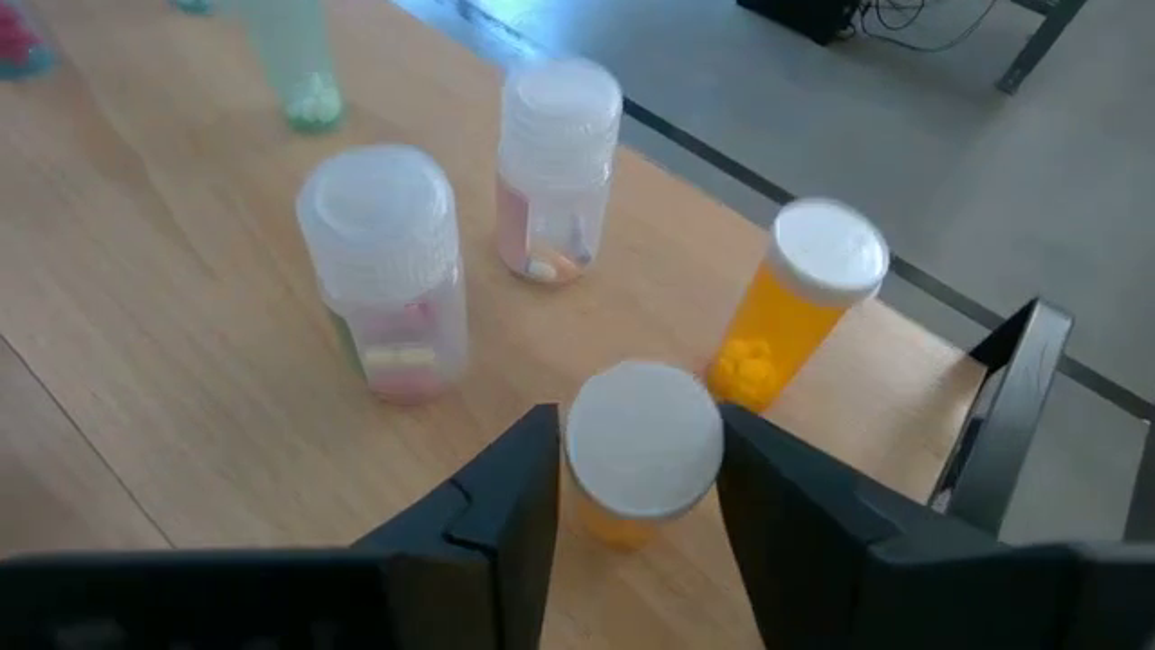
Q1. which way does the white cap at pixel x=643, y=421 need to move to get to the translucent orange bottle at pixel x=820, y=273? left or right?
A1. Right.

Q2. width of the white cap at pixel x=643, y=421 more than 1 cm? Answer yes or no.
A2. Yes.

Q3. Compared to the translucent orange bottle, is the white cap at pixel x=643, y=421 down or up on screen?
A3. Down.

